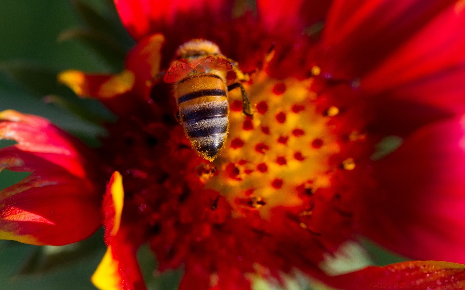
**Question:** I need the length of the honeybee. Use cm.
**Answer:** Around 1.2 cm

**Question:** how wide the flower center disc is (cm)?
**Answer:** Around 1.5 cm

